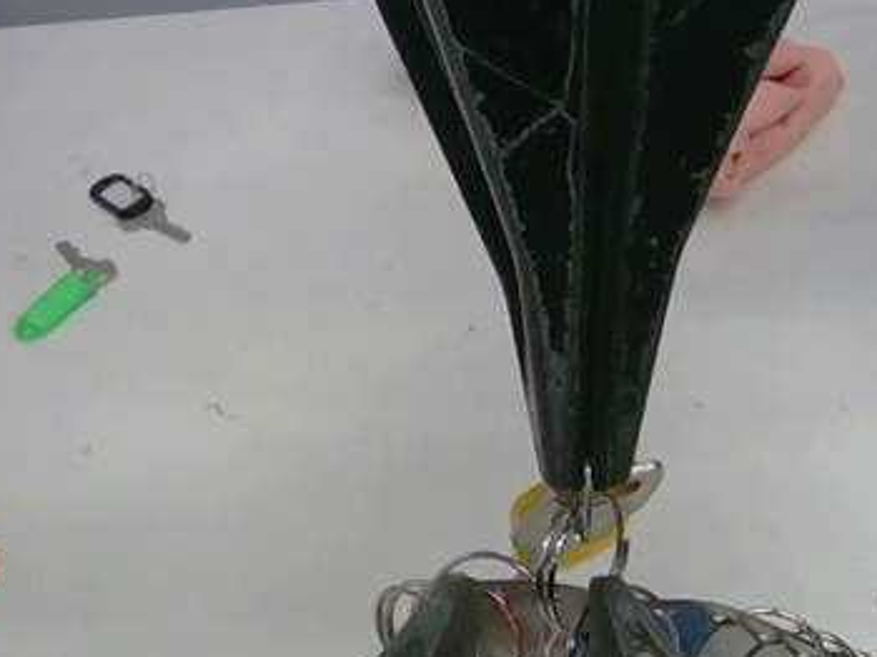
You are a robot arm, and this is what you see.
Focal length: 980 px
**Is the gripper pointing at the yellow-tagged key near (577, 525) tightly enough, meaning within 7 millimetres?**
No

